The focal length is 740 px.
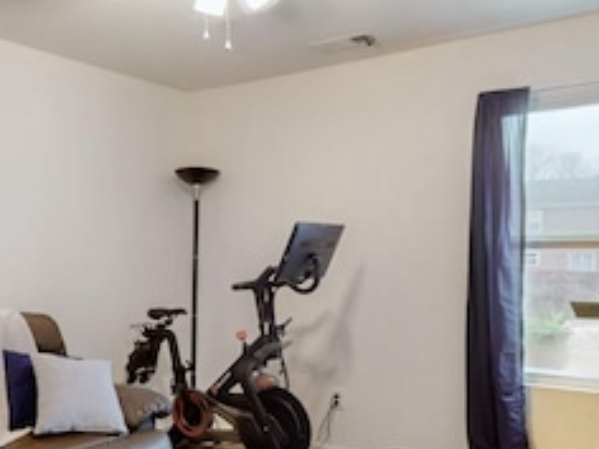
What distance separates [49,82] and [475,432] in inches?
123

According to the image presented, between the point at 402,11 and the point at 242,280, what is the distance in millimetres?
2125

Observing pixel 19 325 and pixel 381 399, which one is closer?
pixel 19 325

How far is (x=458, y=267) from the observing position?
4.49m

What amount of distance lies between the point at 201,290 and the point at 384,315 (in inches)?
55.2

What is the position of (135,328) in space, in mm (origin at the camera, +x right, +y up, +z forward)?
(-1123, -712, 4899)

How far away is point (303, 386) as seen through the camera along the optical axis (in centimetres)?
488

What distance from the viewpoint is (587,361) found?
425 centimetres

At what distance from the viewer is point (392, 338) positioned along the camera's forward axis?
15.2ft

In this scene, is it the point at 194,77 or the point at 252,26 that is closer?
the point at 252,26

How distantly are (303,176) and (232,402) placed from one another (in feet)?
5.25

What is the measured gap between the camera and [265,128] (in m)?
5.15

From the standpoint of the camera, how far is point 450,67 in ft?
15.0

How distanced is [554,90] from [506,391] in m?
1.60

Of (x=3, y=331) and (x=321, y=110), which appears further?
(x=321, y=110)

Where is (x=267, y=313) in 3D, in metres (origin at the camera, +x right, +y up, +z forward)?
(-0.20, -0.51, 4.27)

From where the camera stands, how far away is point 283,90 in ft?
16.7

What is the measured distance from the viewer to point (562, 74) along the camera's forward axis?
4.29 metres

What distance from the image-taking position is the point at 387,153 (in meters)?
4.73

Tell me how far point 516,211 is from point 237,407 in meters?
1.82

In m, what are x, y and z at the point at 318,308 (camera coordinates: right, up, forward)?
(0.09, -0.54, 4.87)
